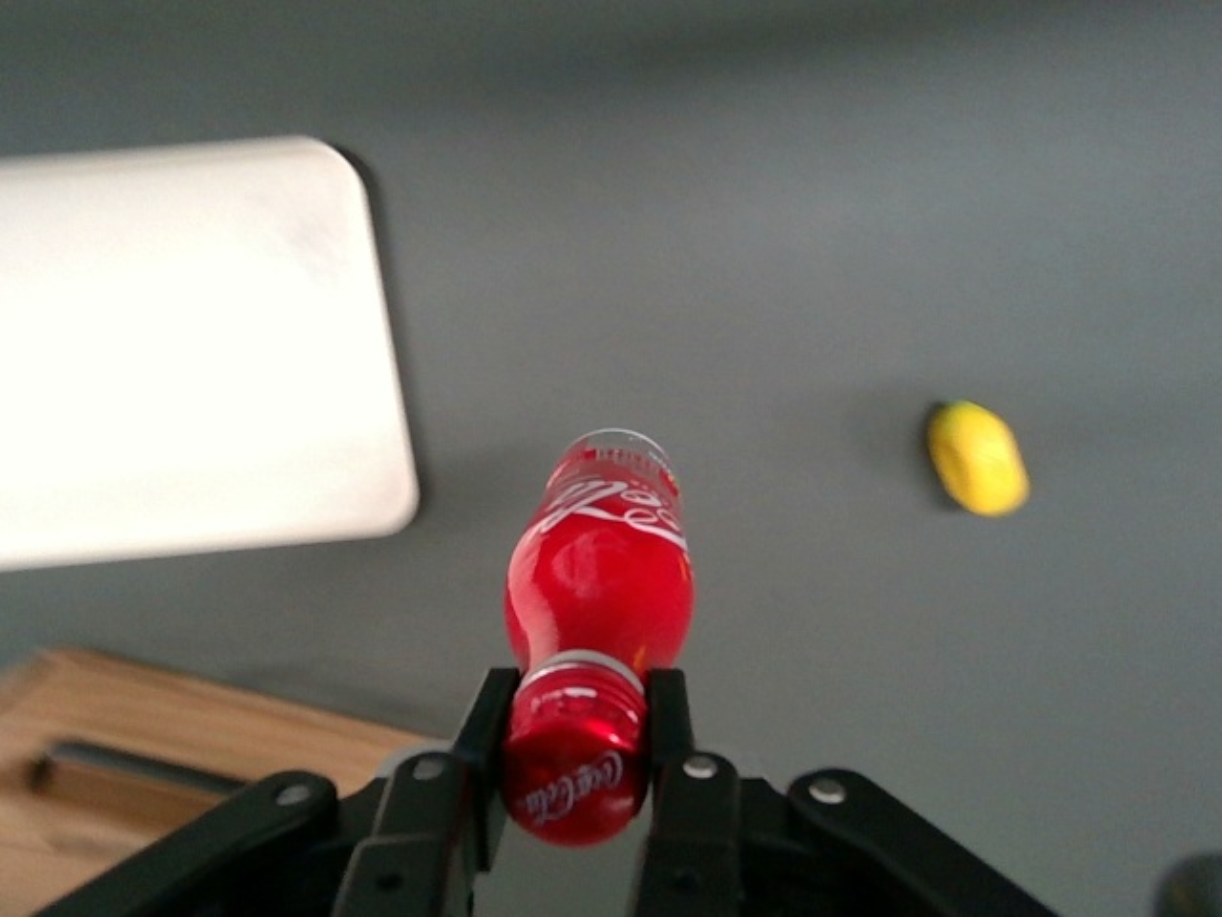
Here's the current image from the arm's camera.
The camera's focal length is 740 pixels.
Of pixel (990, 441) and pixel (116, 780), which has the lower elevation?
pixel (990, 441)
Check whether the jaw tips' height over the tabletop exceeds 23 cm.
yes
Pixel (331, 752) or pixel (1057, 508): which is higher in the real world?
pixel (331, 752)
